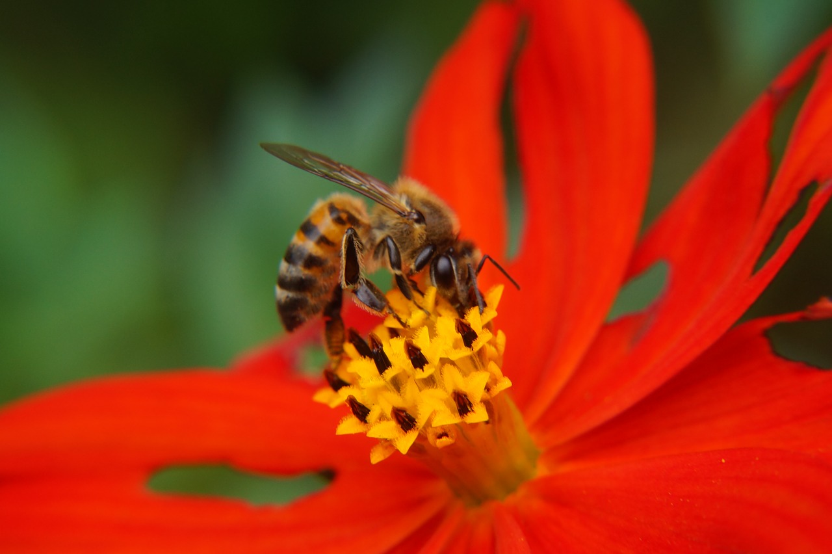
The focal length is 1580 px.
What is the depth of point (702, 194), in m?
0.076
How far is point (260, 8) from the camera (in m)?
0.120
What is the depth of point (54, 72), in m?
0.120
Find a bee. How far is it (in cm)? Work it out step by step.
Position in the image: (370, 248)
Edges: (290, 246), (517, 285)
Size in pixels = sqrt((517 - 290)**2 + (285 - 246)**2) = 230 px
Physical size ~ 1.2 cm
Depth = focal length * physical size / size in pixels = 1580 * 1.2 / 230 = 8.2 cm
